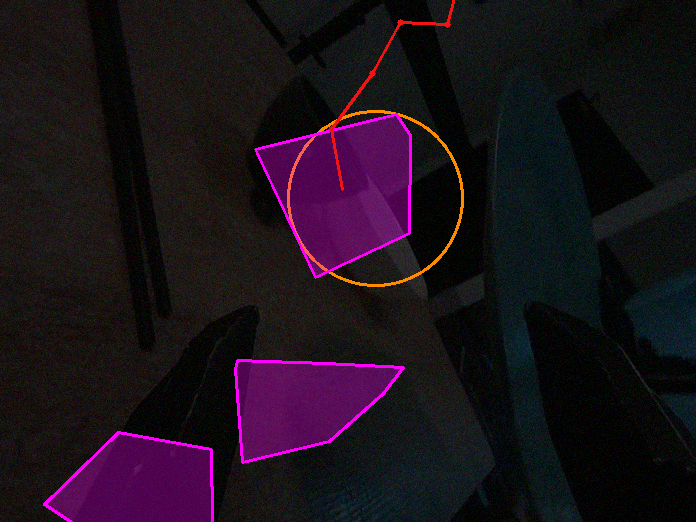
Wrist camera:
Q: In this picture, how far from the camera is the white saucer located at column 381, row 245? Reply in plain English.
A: In camera coordinates, the white saucer located at column 381, row 245 has a depth of 37.3 centimetres.
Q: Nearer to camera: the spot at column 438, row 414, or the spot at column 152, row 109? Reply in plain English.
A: For the spot at column 438, row 414 versus the spot at column 152, row 109, closer to the camera is the spot at column 152, row 109.
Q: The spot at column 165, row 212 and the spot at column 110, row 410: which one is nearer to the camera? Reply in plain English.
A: Between the spot at column 165, row 212 and the spot at column 110, row 410, the one closer to the camera is the spot at column 110, row 410.
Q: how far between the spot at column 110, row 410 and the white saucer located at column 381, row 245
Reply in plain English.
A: The distance separating the spot at column 110, row 410 and the white saucer located at column 381, row 245 is roughly 27.0 centimetres.
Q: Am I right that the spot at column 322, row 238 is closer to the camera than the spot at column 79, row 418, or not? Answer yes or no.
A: No
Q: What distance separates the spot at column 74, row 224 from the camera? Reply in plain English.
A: The spot at column 74, row 224 appears at a camera distance of 14.4 centimetres.
